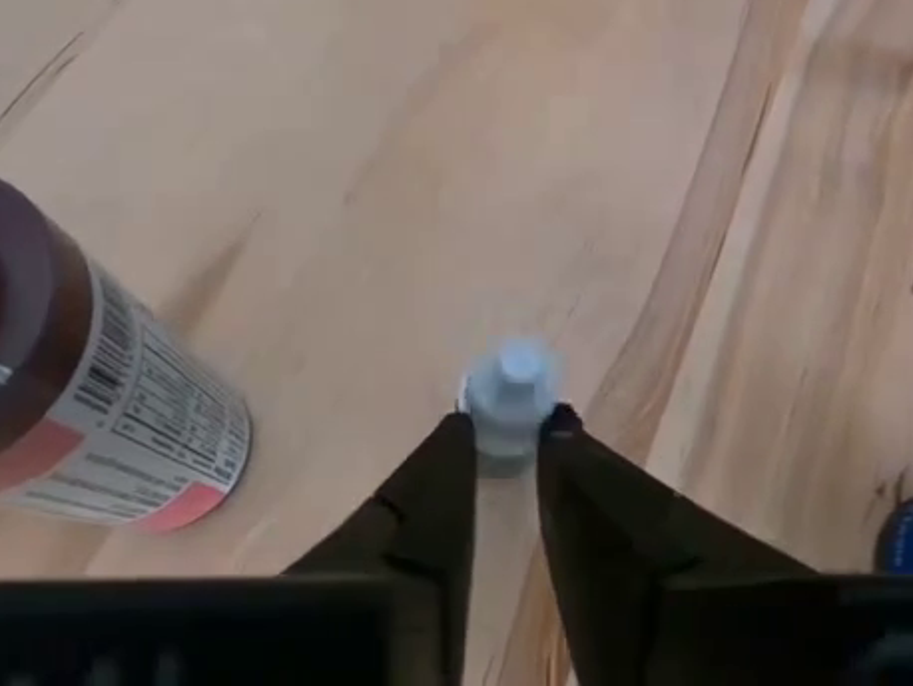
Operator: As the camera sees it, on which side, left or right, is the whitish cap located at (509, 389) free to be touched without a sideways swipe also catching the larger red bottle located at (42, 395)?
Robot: right
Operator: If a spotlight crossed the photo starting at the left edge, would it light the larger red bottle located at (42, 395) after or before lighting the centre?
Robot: before
